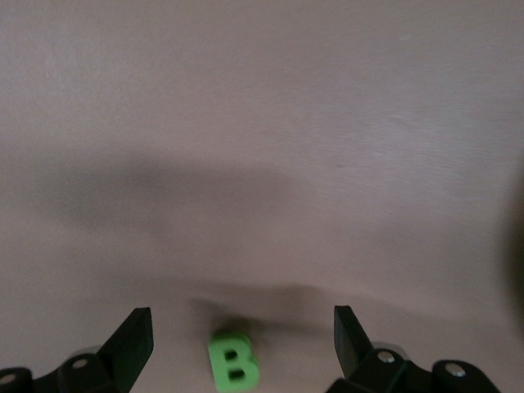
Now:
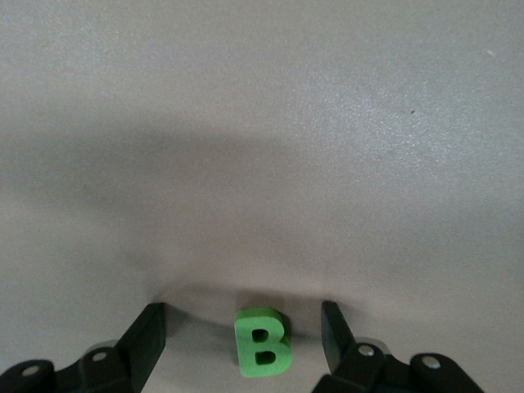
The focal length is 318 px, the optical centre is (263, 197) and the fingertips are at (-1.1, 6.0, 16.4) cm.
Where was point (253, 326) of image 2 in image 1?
[225, 348]
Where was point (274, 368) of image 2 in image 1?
[244, 383]
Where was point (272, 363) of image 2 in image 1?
[242, 379]
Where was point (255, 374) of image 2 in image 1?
[227, 388]
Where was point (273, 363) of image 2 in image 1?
[244, 380]
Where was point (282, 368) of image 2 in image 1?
[251, 384]
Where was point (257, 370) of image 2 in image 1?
[229, 385]
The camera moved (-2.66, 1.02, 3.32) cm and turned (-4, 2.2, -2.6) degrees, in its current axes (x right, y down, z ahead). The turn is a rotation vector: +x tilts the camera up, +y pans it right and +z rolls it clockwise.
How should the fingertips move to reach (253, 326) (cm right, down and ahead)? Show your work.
In image 1: (225, 348)
Lens distortion: small
Corrected for the turn = (225, 348) rotated by (4, -2.2, 2.6) degrees = (208, 320)
Parallax in x = 208 - 253 = -45 px
Pixels from centre = 208 - 263 = -55 px
Depth = (focal length * move right - pixels from centre * move ahead) / parallax = (318 * (-2.66) - (-55) * 3.32) / (-45) = (-845.88 - (-182.6)) / (-45) = -663.28 / (-45) = 14.7 cm
Right of the camera = (x - centre x) * depth / focal length = (253 - 263) * 14.7 / 318 = -0.5 cm
Down from the camera = (y - centre y) * depth / focal length = (326 - 197) * 14.7 / 318 = 6.0 cm
From the fingertips = (right, down, depth) - fingertips = (-0.5, 6.0, 14.7) - (-1.1, 6.0, 16.4) = (0.6, 0.0, -1.7) cm
Between the fingers? yes
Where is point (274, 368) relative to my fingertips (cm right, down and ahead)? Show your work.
In image 1: (244, 383)
Lens distortion: small
Corrected for the turn = (244, 383) rotated by (4, -2.2, 2.6) degrees = (225, 354)
Parallax in x = 225 - 274 = -49 px
Pixels from centre = 225 - 263 = -38 px
Depth = (focal length * move right - pixels from centre * move ahead) / parallax = (318 * (-2.66) - (-38) * 3.32) / (-49) = (-845.88 - (-126.16)) / (-49) = -719.72 / (-49) = 14.7 cm
Right of the camera = (x - centre x) * depth / focal length = (274 - 263) * 14.7 / 318 = 0.5 cm
Down from the camera = (y - centre y) * depth / focal length = (368 - 197) * 14.7 / 318 = 7.9 cm
From the fingertips = (right, down, depth) - fingertips = (0.5, 7.9, 14.7) - (-1.1, 6.0, 16.4) = (1.6, 1.9, -1.7) cm
Between the fingers? maybe
